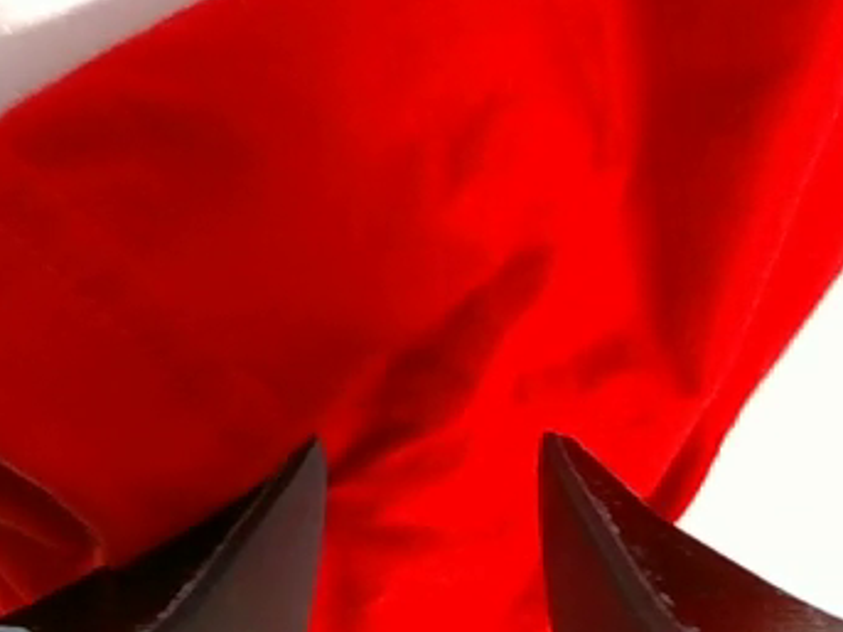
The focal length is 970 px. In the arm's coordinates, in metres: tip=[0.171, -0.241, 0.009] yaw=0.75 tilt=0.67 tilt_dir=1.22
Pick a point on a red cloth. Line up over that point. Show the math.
Red cloth: pixel (514, 168)
Where the gripper would land: (368, 429)
Gap right in the image ≈ 0.031 m
Gap up in the image ≈ 0.036 m
Image right, in the arm's axes = (cos(yaw), sin(yaw)) = (cos(0.75), sin(0.75)) = (0.732, 0.682)
Image up, in the arm's axes = (-sin(yaw), cos(yaw)) = (-0.682, 0.732)
Move = gap right · image right + gap up · image up = 0.031 · (0.732, 0.682) + 0.036 · (-0.682, 0.732) = (-0.002, 0.047) m
New position = tip + move = (0.171, -0.241) + (-0.002, 0.047) = (0.169, -0.194) m
Length of the move = √((-0.002)² + 0.047²) = 0.047 m
Lined up already (within 0.02 m)? 0.047 ≥ 0.02, so no
